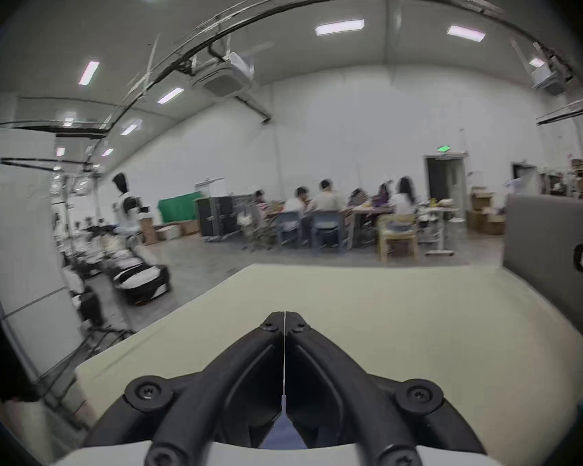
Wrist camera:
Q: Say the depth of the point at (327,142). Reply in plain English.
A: It's 5.67 meters away.
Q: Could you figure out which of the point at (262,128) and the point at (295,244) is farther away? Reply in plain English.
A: That would be the point at (262,128).
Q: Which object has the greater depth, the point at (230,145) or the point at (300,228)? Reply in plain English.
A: I'd go with the point at (230,145).
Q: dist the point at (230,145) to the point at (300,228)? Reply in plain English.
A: Estimated: 5.15 meters.
